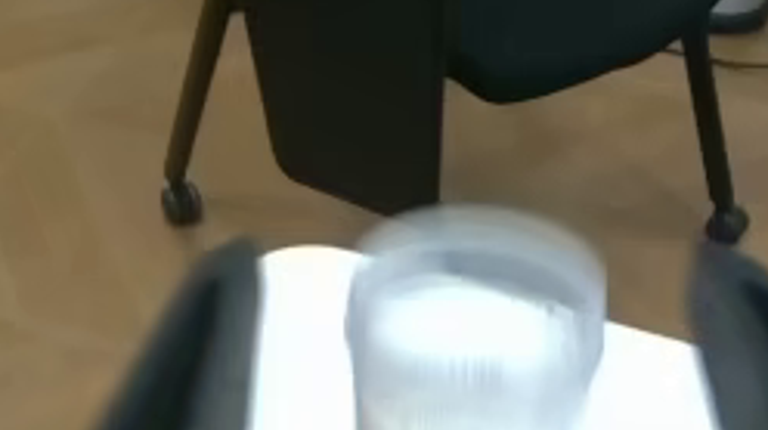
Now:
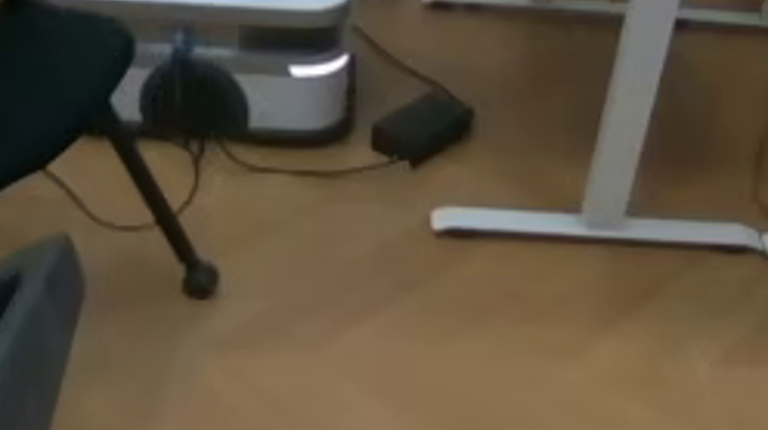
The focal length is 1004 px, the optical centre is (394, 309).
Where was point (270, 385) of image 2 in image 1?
[648, 280]
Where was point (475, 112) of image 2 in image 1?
out of view
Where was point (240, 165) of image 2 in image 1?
hidden
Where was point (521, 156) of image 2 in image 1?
out of view
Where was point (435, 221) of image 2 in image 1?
out of view
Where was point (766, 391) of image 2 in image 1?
out of view
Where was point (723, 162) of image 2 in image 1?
out of view
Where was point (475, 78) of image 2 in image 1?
out of view
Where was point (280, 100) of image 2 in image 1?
out of view
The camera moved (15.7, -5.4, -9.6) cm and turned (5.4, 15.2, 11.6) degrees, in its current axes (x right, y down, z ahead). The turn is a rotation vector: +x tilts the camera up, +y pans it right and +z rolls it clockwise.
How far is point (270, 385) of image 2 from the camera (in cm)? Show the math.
In image 1: (648, 280)
Lens distortion: small
Without the rotation = (648, 280) rotated by (-5.4, -15.2, -11.6) degrees = (377, 352)
Parallax in x = 377 - 270 = 107 px
Pixels from centre = 377 - 394 = -17 px
Depth = (focal length * move right - pixels from centre * move ahead) / parallax = (1004 * 15.7 - (-17) * (-9.6)) / 107 = (15762.8 - 163.2) / 107 = 15599.6 / 107 = 145.8 cm
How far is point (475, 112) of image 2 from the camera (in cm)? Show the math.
In image 1: out of view, so can't triangulate
Estimated depth ~ 211.1 cm
